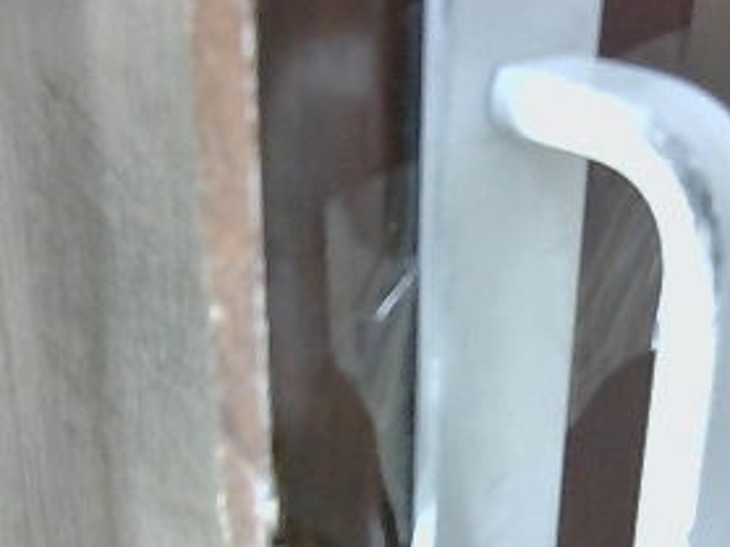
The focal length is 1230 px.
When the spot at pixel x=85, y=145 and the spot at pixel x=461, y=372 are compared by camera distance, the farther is the spot at pixel x=85, y=145.
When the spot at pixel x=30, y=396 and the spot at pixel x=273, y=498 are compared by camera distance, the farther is the spot at pixel x=30, y=396.
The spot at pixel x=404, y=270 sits 5.3 inches from the camera.
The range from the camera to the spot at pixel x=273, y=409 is 5.1 inches.
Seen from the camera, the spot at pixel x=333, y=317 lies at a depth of 5.1 inches.
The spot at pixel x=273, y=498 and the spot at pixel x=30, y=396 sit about 8.0 inches from each other.
